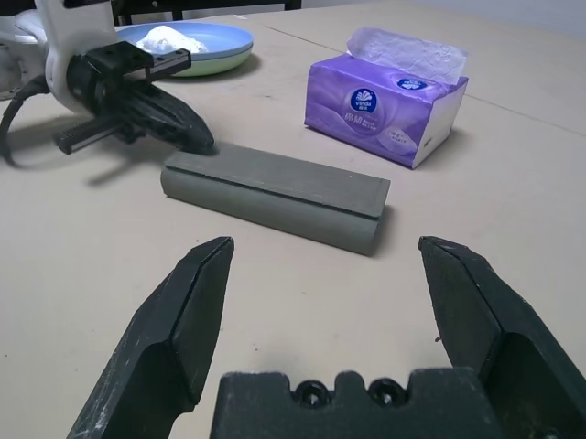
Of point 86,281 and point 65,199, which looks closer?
point 86,281

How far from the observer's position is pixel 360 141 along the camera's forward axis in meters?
0.331

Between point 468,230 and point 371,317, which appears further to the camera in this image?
point 468,230

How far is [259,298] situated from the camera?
0.646 feet

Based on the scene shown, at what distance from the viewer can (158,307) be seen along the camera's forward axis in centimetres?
8.5

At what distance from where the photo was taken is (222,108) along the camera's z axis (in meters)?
0.393

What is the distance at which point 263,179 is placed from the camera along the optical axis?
243 millimetres

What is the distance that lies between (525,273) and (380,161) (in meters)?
0.147

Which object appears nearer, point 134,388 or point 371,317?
point 134,388

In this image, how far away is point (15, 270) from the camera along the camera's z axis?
0.200 meters

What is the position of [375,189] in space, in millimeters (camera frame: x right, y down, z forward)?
(57, -20, 238)

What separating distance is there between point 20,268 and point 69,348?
0.226 feet

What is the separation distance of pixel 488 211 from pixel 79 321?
0.280 meters

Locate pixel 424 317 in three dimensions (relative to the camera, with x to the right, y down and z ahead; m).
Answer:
(0.072, 0.052, 0.194)

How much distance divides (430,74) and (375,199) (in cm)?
15.4

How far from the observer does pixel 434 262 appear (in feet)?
0.373

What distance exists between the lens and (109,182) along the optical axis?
0.272 m
